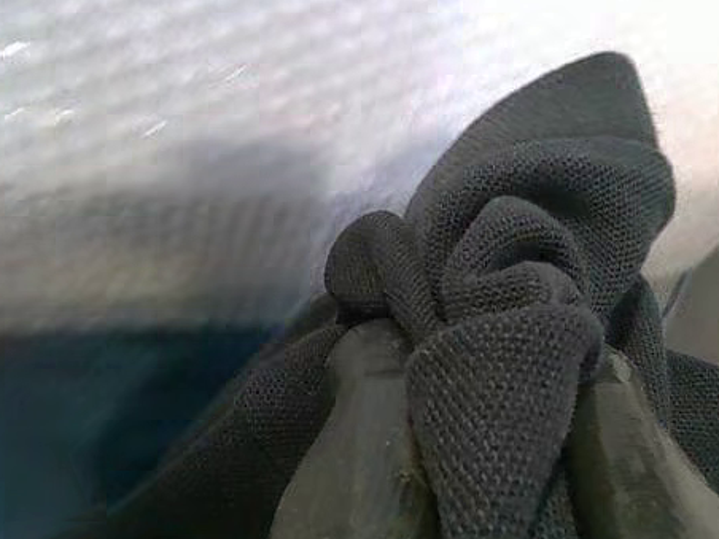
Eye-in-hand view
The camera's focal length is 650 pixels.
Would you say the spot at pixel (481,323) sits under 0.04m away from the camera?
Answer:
Nope
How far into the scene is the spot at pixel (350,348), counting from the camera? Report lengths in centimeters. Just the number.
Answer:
9.3
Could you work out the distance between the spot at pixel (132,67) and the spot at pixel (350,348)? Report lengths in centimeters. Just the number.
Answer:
10.5
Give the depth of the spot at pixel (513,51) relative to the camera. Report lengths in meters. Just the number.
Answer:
0.202
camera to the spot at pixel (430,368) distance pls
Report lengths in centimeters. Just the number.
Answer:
6.6
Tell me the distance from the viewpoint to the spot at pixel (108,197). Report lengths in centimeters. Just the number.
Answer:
18.6
